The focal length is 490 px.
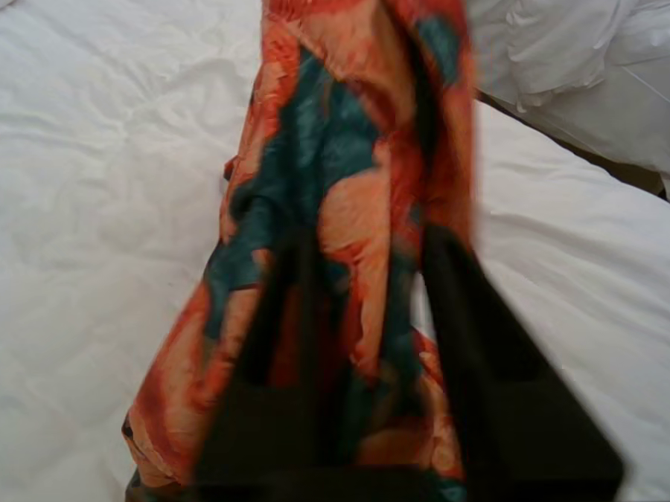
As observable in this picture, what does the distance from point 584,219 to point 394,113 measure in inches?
18.53

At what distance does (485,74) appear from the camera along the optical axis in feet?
3.652

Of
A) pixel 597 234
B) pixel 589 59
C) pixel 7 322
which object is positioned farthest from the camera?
pixel 589 59

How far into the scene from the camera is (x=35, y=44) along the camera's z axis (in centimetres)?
68.4

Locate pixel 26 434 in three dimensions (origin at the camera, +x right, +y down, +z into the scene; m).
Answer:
(-0.242, 0.144, 0.368)

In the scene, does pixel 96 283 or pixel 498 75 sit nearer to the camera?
pixel 96 283

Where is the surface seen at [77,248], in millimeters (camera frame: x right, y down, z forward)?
(-261, -3, 483)

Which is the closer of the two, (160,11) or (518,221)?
(518,221)

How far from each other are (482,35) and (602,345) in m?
0.846

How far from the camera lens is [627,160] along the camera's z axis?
1046 mm

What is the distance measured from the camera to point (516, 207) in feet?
1.729

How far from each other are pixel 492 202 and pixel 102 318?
1.349ft

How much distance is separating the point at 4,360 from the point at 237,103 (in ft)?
1.232

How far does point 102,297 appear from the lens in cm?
45.2

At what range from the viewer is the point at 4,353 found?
0.409 meters

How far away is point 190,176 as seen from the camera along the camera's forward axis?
1.783ft

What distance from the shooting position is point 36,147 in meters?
0.559

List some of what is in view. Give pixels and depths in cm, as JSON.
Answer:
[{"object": "rumpled white duvet", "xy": [628, 69], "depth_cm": 94.0}]
